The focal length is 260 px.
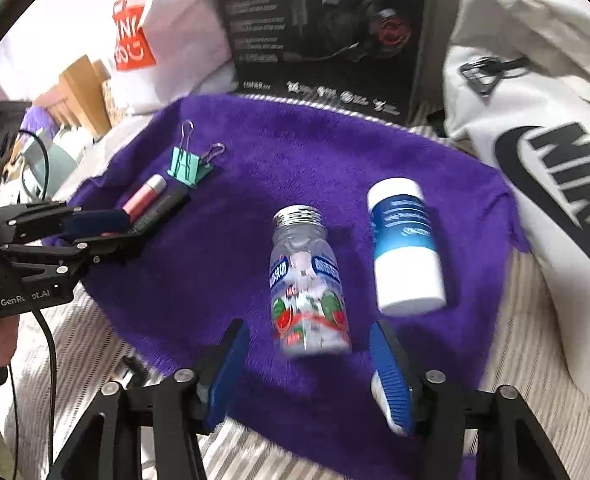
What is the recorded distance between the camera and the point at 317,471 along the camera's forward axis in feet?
0.331

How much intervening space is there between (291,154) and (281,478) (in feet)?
0.761

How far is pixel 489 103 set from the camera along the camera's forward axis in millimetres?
134

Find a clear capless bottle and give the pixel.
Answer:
(306, 283)

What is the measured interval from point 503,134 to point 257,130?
0.202 meters

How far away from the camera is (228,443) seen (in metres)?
0.114

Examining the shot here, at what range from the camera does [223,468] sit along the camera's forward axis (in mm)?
105

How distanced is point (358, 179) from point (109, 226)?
0.649 ft

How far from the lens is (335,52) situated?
0.201m

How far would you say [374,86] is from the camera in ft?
0.697

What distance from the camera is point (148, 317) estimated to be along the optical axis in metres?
0.155

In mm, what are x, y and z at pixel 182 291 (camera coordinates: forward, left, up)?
(164, 76, -33)

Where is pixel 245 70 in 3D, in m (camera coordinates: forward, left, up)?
(0.265, 0.062, 0.205)

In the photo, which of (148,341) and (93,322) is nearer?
(148,341)

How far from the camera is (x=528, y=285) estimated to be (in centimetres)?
13.6

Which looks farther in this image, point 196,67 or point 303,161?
point 196,67

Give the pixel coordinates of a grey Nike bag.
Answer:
[560, 172]

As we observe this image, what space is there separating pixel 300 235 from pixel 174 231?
0.111 m

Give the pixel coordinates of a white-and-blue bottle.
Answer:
[405,244]

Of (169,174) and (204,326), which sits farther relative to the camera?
(169,174)
